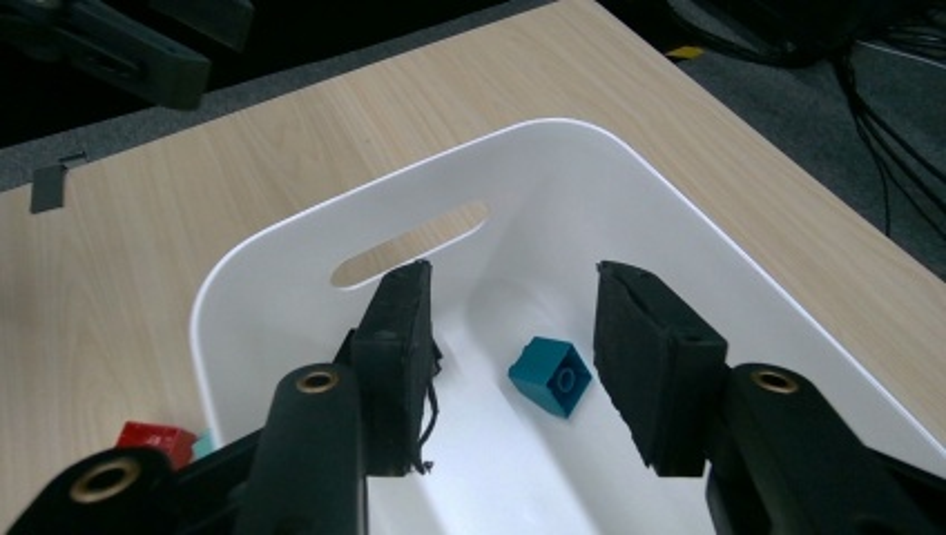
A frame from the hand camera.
The small blue block at x=549, y=373 is roughly 4.1 centimeters across.
